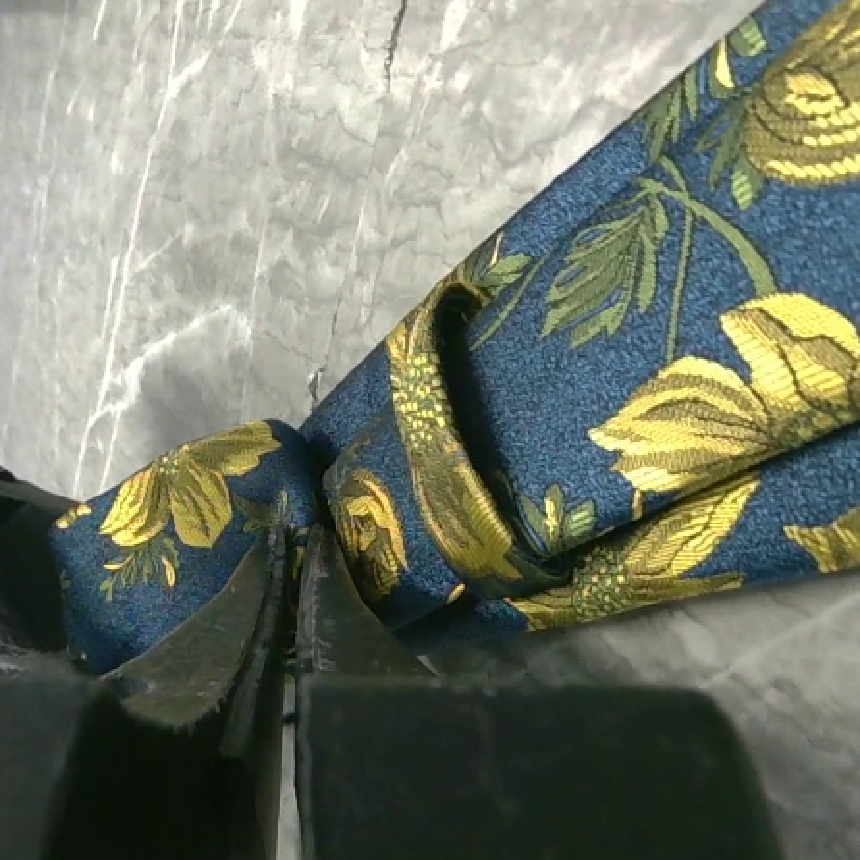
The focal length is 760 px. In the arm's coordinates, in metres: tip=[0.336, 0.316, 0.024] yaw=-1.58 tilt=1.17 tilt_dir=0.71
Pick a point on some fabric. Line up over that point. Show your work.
Fabric: at (652, 400)
Going straight down, the gripper lands at: (362, 538)
Offset right in the picture ≈ 0.077 m
Offset up in the picture ≈ 0.032 m
Picture right, in the arm's axes = (cos(yaw), sin(yaw)) = (cos(-1.58), sin(-1.58)) = (-0.009, -1.000)
Picture up, in the arm's axes = (-sin(yaw), cos(yaw)) = (1.000, -0.009)
Move = offset right * picture right + offset up * picture up = 0.077 * (-0.009, -1.000) + 0.032 * (1.000, -0.009) = (0.031, -0.077) m
Goal = tip + move = (0.336, 0.316) + (0.031, -0.077) = (0.367, 0.239) m
Distance to move = sqrt(0.031^2 + (-0.077)^2) = 0.083 m
Already lined up (within 0.02 m)? 0.083 >= 0.02, so no
